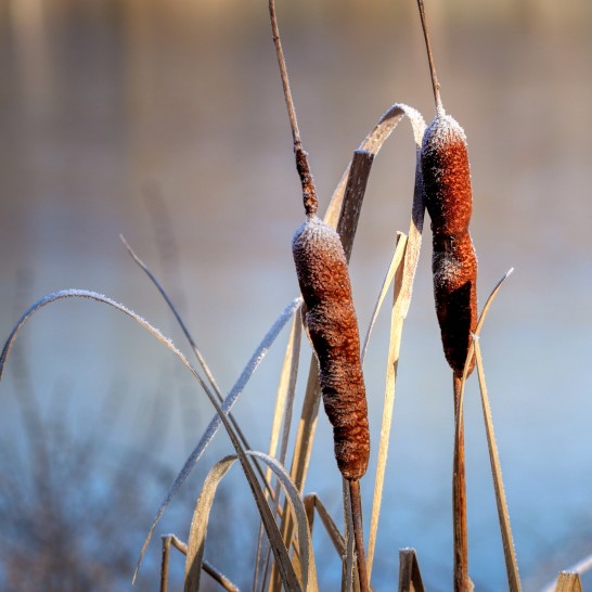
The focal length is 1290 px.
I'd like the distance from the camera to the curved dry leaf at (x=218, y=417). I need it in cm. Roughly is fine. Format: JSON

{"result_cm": 91}

